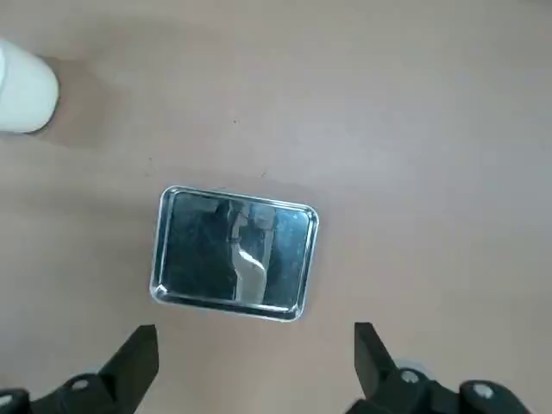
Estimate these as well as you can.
- the metal tray at 233,252 left or right of hand: Left
- estimated depth of the metal tray at 233,252: 575 mm
